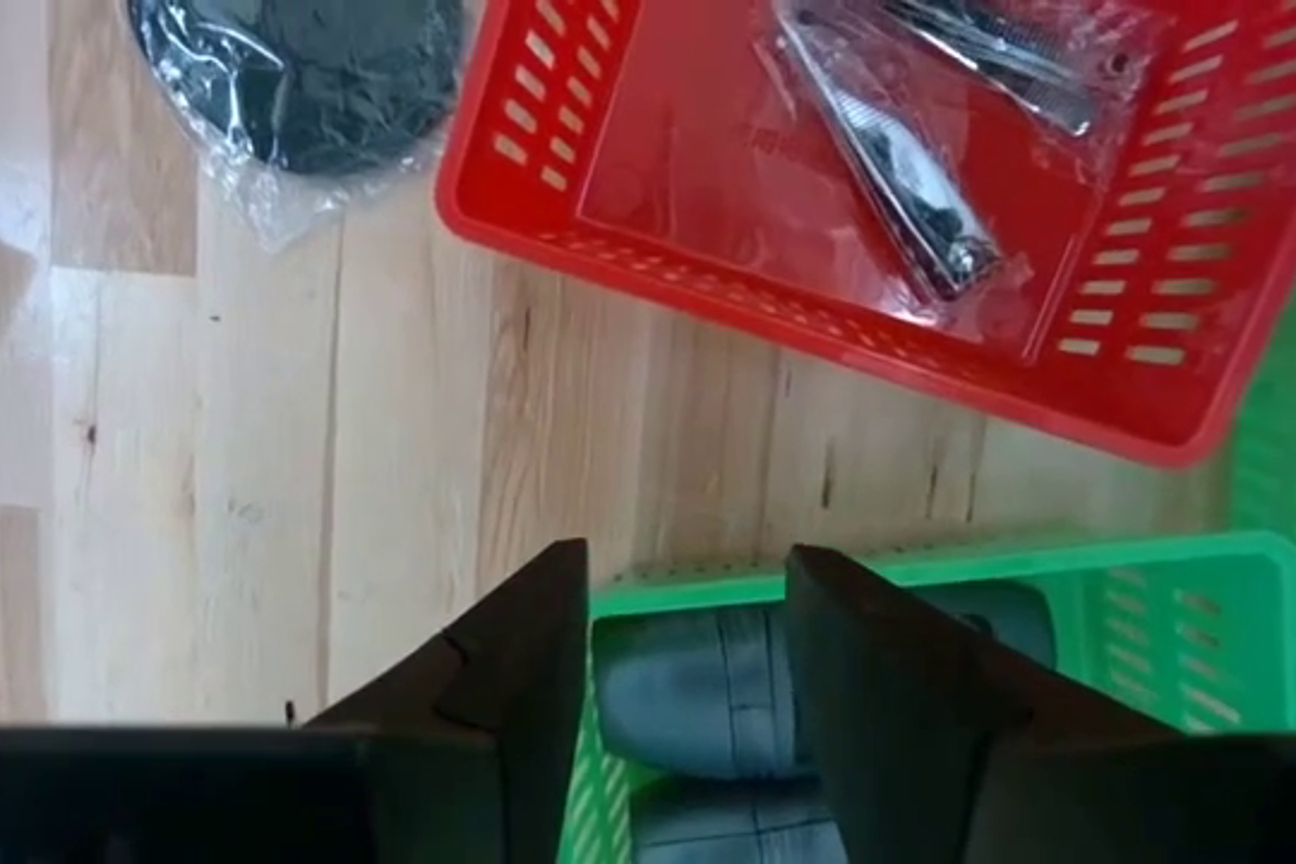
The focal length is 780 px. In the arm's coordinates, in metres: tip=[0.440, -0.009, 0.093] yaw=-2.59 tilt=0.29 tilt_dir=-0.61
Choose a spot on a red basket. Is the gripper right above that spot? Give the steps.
Red basket: at (1153, 320)
Where the gripper would land: (698, 473)
Error right in the image ≈ 0.094 m
Error up in the image ≈ 0.038 m
Image right, in the arm's axes = (cos(yaw), sin(yaw)) = (cos(-2.59), sin(-2.59)) = (-0.852, -0.524)
Image up, in the arm's axes = (-sin(yaw), cos(yaw)) = (0.524, -0.852)
Move = error right × image right + error up × image up = 0.094 × (-0.852, -0.524) + 0.038 × (0.524, -0.852) = (-0.060, -0.082) m
Target = tip + move = (0.440, -0.009) + (-0.060, -0.082) = (0.380, -0.091) m
Length of the move = √((-0.060)² + (-0.082)²) = 0.102 m
Lined up (within 0.02 m)? 0.102 ≥ 0.02, so no
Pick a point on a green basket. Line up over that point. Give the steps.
Green basket: at (1179, 613)
Where the gripper would land: (698, 473)
Error right in the image ≈ 0.104 m
Error up in the image ≈ -0.023 m
Image right, in the arm's axes = (cos(yaw), sin(yaw)) = (cos(-2.59), sin(-2.59)) = (-0.852, -0.524)
Image up, in the arm's axes = (-sin(yaw), cos(yaw)) = (0.524, -0.852)
Move = error right × image right + error up × image up = 0.104 × (-0.852, -0.524) + (-0.023) × (0.524, -0.852) = (-0.101, -0.035) m
Target = tip + move = (0.440, -0.009) + (-0.101, -0.035) = (0.339, -0.044) m
Length of the move = √((-0.101)² + (-0.035)²) = 0.107 m
Lined up before moving (within 0.02 m)? 0.107 ≥ 0.02, so no
